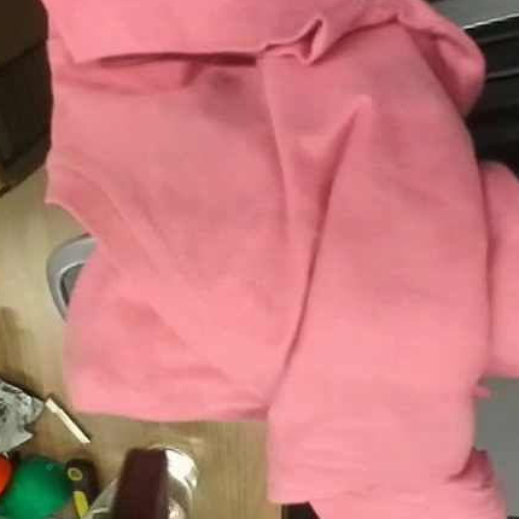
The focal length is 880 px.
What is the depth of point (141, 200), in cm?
26.5
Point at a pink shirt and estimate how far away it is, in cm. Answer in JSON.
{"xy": [336, 272], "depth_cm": 24.1}
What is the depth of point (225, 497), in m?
0.842
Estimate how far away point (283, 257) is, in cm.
24.6
